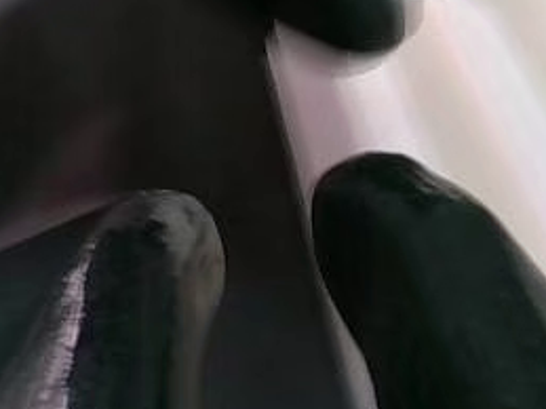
**Question:** How much distance separates the camera from the point at (106,308), in cm?
**Answer:** roughly 6.9 cm

**Question:** What's the camera depth reading for the point at (386,7), in cm?
**Answer:** roughly 11.3 cm

**Question:** Is the point at (353,220) in excess of 4.6 cm from the lens? Yes or no?
**Answer:** yes

